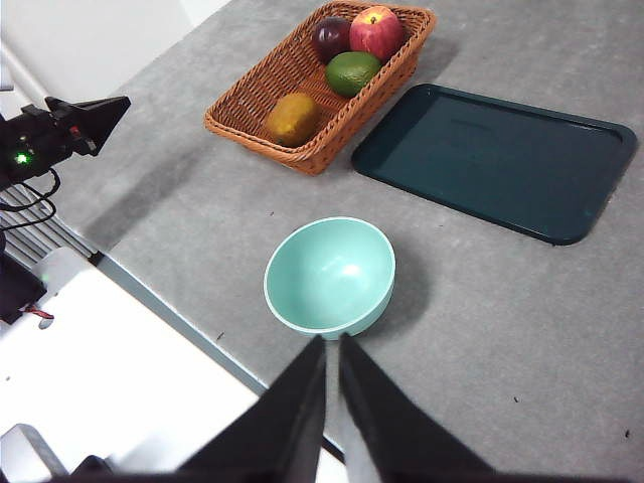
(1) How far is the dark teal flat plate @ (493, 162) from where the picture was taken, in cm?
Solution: roughly 49 centimetres
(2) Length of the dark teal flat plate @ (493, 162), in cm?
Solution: roughly 27 centimetres
